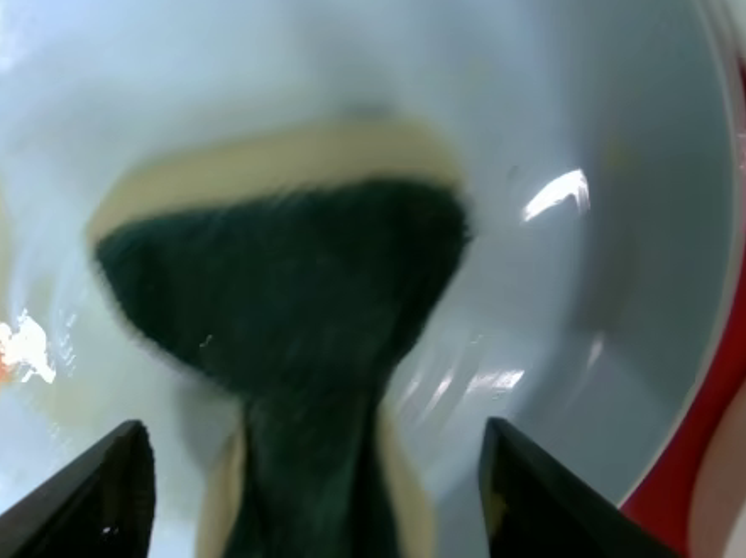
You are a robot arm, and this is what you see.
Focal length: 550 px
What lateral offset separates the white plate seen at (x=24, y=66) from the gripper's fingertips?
left by 4.5 cm
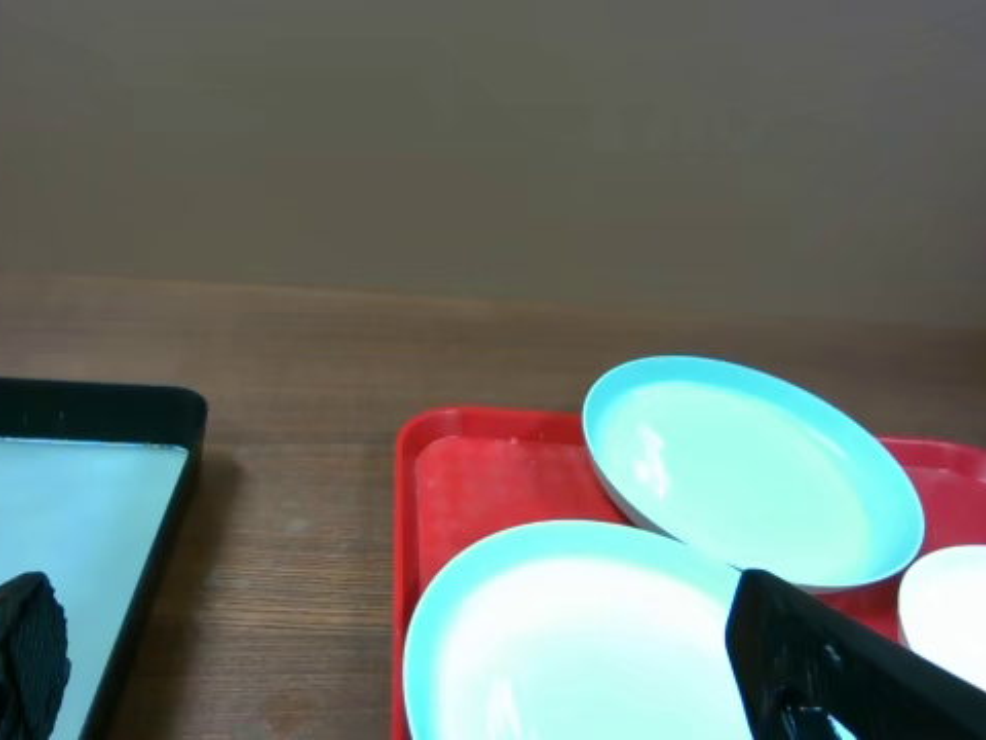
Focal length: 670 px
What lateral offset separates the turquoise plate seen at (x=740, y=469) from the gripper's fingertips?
right by 21.1 cm
